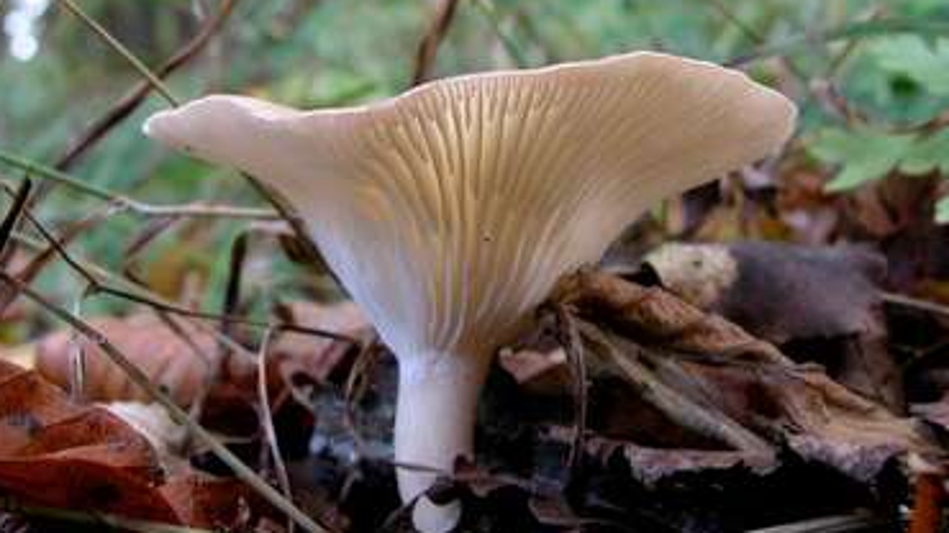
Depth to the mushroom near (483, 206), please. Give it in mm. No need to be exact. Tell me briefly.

About 190 mm.

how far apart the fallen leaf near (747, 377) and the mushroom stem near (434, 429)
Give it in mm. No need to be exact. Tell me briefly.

About 37 mm apart.

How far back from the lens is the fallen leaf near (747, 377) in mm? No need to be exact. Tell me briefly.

189 mm.

